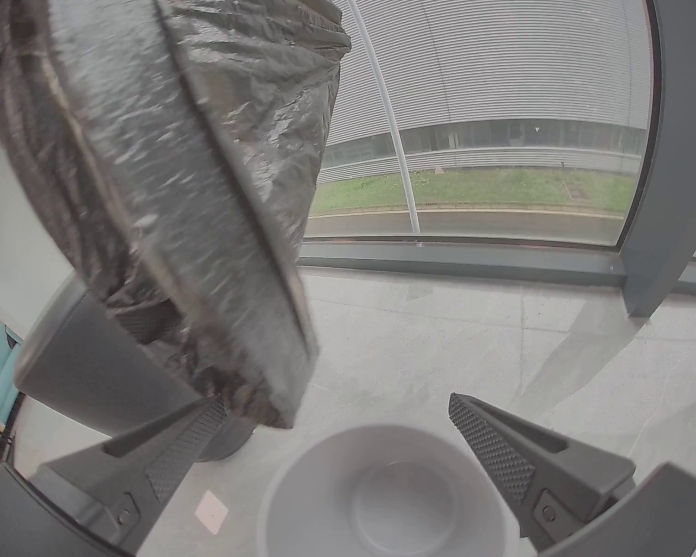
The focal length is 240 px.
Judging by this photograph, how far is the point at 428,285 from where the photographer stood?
1.934 feet

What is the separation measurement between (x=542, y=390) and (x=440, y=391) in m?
0.192

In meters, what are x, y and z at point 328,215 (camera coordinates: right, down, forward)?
(-0.058, -0.185, 0.702)

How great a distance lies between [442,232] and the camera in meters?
0.600

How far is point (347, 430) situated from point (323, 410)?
10.94 inches

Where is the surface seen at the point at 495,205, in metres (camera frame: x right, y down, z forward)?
(0.333, -0.162, 0.485)

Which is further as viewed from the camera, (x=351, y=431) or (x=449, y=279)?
(x=449, y=279)

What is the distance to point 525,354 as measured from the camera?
15.73 inches

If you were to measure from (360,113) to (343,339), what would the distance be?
19.74 inches

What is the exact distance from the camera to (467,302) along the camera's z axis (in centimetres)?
52.2

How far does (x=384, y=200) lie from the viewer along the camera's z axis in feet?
1.944

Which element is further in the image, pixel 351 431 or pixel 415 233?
pixel 415 233

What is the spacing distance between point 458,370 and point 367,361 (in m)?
0.187

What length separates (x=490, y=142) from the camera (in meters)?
0.389

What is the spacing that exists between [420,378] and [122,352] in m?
0.490

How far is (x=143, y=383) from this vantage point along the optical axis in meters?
0.243

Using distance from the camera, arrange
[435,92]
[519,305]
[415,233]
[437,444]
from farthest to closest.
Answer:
[415,233], [519,305], [435,92], [437,444]

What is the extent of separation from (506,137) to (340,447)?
0.559 metres

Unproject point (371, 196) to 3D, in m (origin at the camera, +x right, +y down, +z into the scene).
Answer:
(0.061, -0.207, 0.595)

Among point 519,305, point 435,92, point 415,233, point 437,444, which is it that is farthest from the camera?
point 415,233

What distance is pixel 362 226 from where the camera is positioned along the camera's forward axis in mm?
689

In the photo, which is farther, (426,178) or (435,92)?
(426,178)

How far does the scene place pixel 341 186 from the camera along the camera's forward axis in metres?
0.604
